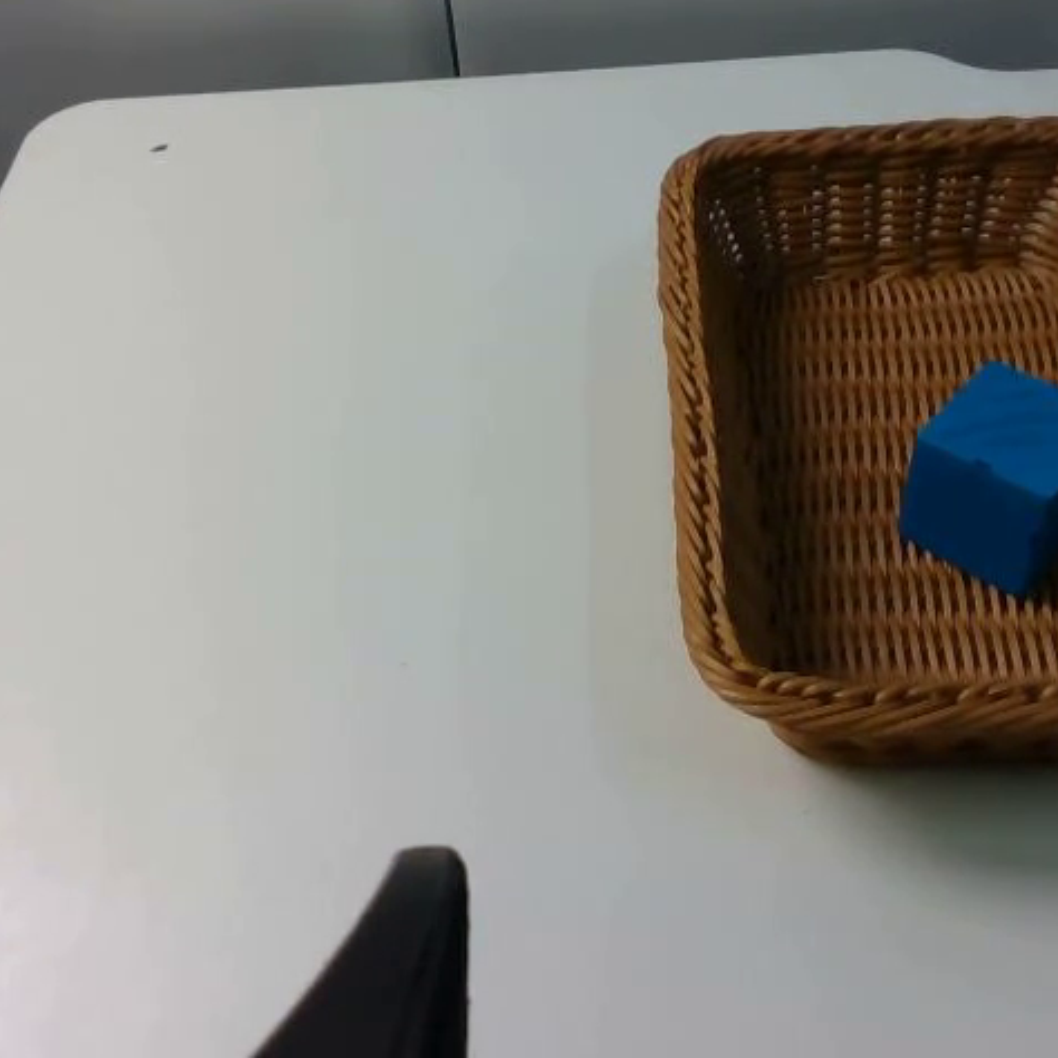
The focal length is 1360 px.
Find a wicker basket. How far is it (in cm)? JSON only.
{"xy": [849, 266], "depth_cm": 62.0}
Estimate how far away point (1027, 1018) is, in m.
0.404
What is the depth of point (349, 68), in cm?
86.4
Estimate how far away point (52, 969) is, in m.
0.441
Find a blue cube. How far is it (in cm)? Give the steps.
Location: (1003, 478)
Opposite edges: (962, 570), (1042, 383)
Apparent span = sqrt((1042 - 962)^2 + (570 - 383)^2) = 203 px
Physical span: about 7.1 cm
Distance = focal length * physical span / apparent span = 1360 * 7.1 / 203 = 47.6 cm
